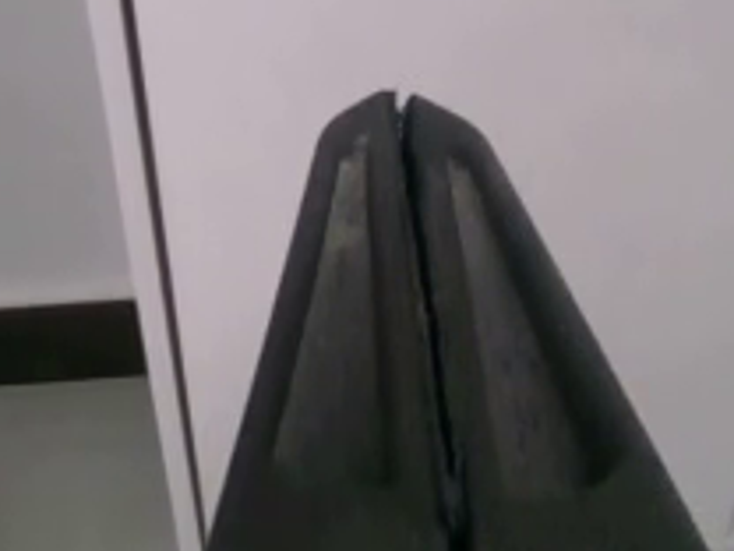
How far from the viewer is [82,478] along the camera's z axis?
73.7cm

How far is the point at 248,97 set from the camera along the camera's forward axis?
0.346 meters

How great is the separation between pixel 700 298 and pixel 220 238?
0.180 m

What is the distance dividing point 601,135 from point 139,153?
0.486ft

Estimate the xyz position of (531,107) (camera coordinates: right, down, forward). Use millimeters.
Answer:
(51, -53, 361)

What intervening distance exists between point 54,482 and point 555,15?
0.516m

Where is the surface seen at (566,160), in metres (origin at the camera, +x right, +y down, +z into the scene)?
(0.065, -0.038, 0.378)

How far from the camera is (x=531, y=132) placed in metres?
0.368

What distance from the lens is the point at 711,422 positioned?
18.95 inches

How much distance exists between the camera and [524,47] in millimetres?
345

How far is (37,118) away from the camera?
65.2 cm

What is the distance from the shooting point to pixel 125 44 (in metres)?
0.328

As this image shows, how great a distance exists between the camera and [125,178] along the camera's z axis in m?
0.362

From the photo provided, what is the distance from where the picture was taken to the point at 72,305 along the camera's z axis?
0.750m

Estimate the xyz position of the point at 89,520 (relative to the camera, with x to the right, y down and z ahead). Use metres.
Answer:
(-0.172, 0.151, 0.713)
